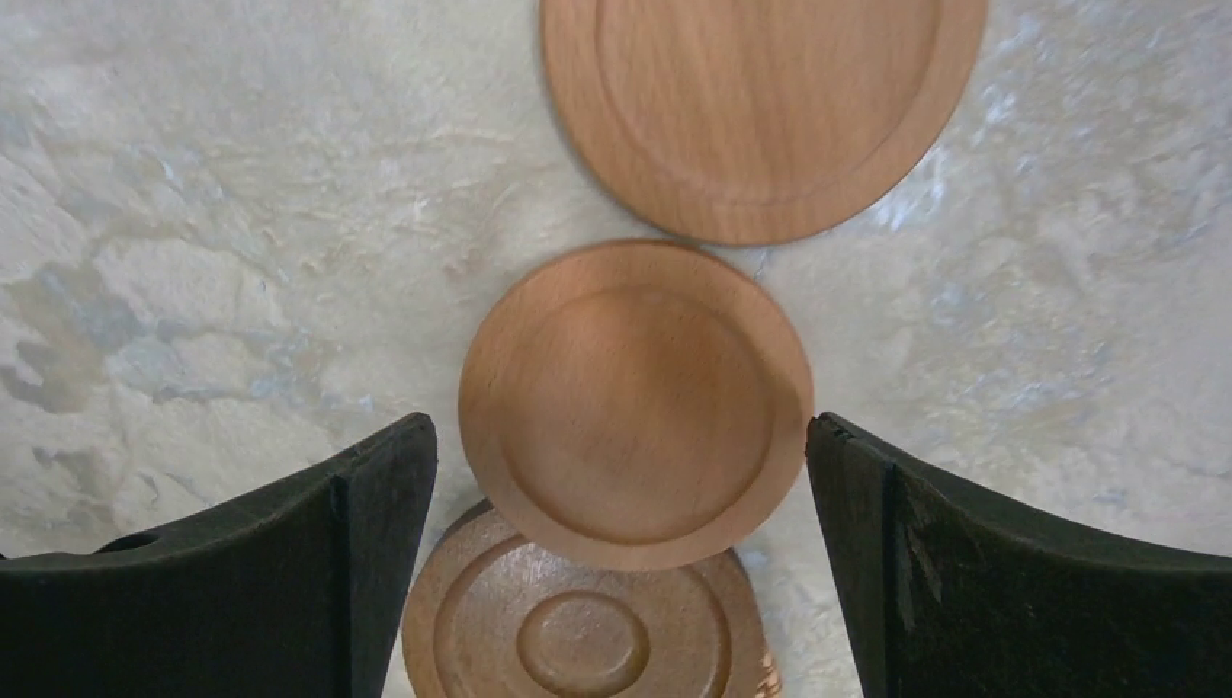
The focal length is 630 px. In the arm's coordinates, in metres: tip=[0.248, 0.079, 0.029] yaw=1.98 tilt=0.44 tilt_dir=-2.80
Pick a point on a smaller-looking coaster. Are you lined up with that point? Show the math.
Smaller-looking coaster: pixel (528, 624)
Where the gripper would land: (620, 399)
Error right in the picture ≈ -0.030 m
Error up in the picture ≈ -0.079 m
Picture right, in the arm's axes = (cos(yaw), sin(yaw)) = (cos(1.98), sin(1.98)) = (-0.398, 0.917)
Picture up, in the arm's axes = (-sin(yaw), cos(yaw)) = (-0.917, -0.398)
Move = error right × picture right + error up × picture up = -0.030 × (-0.398, 0.917) + (-0.079) × (-0.917, -0.398) = (0.084, 0.004) m
Goal = tip + move = (0.248, 0.079) + (0.084, 0.004) = (0.332, 0.083) m
Length of the move = √(0.084² + 0.004²) = 0.084 m
Lined up (within 0.02 m)? 0.084 ≥ 0.02, so no
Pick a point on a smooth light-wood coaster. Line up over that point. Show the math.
Smooth light-wood coaster: pixel (754, 112)
Where the gripper would land: (620, 399)
Error right in the picture ≈ 0.029 m
Error up in the picture ≈ 0.068 m
Picture right, in the arm's axes = (cos(yaw), sin(yaw)) = (cos(1.98), sin(1.98)) = (-0.398, 0.917)
Picture up, in the arm's axes = (-sin(yaw), cos(yaw)) = (-0.917, -0.398)
Move = error right × picture right + error up × picture up = 0.029 × (-0.398, 0.917) + 0.068 × (-0.917, -0.398) = (-0.074, 0.000) m
Goal = tip + move = (0.248, 0.079) + (-0.074, 0.000) = (0.174, 0.079) m
Length of the move = √((-0.074)² + 0.000²) = 0.074 m
Lined up before moving (within 0.02 m)? 0.074 ≥ 0.02, so no
